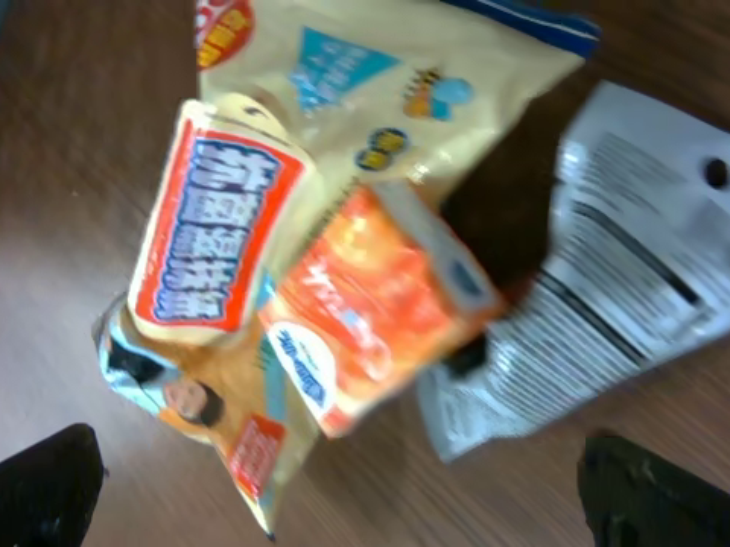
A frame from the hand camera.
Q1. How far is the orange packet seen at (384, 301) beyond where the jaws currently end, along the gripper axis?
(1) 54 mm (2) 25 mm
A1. 1

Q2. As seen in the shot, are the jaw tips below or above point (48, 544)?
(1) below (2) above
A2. 2

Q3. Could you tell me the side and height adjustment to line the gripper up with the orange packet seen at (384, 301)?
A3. right 13 mm and up 4 mm

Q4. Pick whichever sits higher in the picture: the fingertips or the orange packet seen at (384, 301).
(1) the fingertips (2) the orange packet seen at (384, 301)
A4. 2

